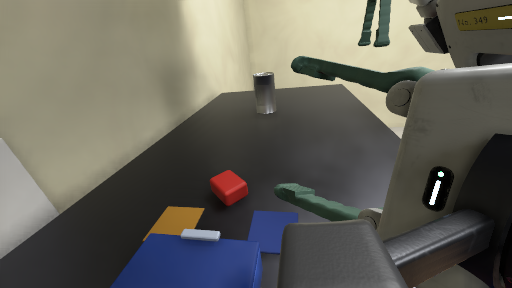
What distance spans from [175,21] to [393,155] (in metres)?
1.133

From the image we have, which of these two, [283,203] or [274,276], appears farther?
[283,203]

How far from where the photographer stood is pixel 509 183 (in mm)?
59

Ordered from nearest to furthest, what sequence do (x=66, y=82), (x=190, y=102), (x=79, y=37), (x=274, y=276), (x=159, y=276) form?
(x=159, y=276)
(x=274, y=276)
(x=66, y=82)
(x=79, y=37)
(x=190, y=102)

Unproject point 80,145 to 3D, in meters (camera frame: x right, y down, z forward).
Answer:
(-0.493, 0.004, 0.556)

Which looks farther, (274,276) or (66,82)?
(66,82)

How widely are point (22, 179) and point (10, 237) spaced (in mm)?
117

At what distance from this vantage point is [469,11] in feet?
1.843

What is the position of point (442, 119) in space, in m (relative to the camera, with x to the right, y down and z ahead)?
(0.077, -0.010, 0.081)

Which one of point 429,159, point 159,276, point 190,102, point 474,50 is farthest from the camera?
point 190,102

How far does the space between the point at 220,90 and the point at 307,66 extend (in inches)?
59.46

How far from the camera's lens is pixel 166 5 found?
0.946m

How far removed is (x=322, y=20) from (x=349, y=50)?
19.36 inches

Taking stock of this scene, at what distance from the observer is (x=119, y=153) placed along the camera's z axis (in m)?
0.679

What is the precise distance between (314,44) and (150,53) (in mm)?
2211

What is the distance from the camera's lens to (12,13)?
1.399ft

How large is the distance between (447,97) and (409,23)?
303.7cm

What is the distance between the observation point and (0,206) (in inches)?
15.50

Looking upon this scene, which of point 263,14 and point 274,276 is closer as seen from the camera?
point 274,276

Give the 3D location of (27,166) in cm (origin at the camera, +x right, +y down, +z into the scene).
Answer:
(-51.5, 5.1, 44.6)

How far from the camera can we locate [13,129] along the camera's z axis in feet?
1.393

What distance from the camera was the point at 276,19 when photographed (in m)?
2.433

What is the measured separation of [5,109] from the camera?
0.413m
